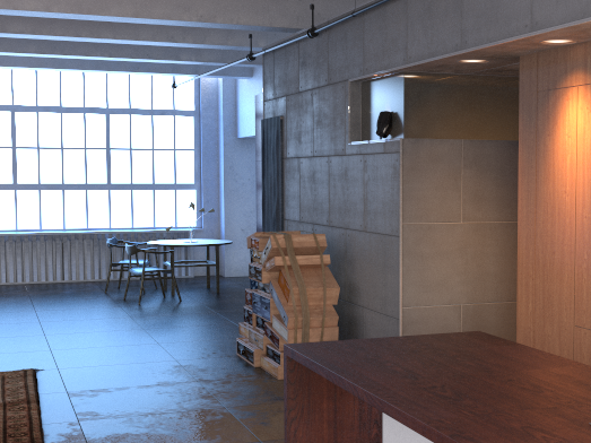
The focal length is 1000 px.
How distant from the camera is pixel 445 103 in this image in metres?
8.52

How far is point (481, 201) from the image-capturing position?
844 cm

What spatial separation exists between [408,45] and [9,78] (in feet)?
37.0

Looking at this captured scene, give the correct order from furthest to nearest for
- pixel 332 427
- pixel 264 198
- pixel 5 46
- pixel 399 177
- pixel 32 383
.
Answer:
pixel 5 46 > pixel 264 198 > pixel 32 383 > pixel 399 177 > pixel 332 427

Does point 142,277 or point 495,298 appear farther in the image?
point 142,277

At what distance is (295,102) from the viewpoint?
1107 centimetres

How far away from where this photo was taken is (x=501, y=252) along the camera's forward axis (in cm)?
851

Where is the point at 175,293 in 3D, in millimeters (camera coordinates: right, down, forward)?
(-1842, 1123, 15949)

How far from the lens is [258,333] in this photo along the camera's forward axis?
9.75 m

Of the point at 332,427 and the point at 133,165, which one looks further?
the point at 133,165

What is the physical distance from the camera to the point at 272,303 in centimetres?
936

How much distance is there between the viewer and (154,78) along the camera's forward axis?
18397mm

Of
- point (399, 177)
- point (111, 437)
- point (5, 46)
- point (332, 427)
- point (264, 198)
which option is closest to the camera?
point (332, 427)

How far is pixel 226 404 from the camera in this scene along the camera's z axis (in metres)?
8.16

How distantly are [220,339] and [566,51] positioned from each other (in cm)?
597

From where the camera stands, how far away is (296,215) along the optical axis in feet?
36.5

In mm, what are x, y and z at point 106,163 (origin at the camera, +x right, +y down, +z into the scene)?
(-3267, -1009, 18213)

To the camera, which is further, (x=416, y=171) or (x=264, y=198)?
(x=264, y=198)

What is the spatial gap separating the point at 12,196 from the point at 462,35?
12307 millimetres

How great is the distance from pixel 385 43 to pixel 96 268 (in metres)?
10.6

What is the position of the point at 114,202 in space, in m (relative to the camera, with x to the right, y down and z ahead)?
(-3.15, -0.32, 18.29)

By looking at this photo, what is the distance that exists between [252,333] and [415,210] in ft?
8.22

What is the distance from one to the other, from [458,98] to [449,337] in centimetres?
365
